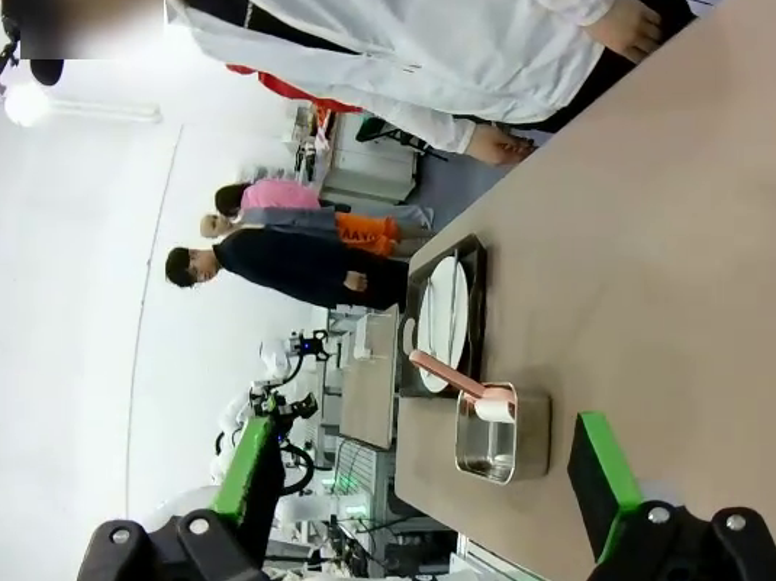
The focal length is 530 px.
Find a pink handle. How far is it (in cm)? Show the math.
Pixel: (463, 383)
Edge pixels: (411, 353), (482, 393)
Size in the image = sqrt((482 - 411)**2 + (393 - 353)**2) = 81 px
True size ~ 10.6 cm
Depth = focal length * true size / size in the image = 530 * 10.6 / 81 = 69.4 cm
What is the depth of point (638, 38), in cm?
62.3
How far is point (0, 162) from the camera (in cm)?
360.4
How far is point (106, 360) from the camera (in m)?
3.887
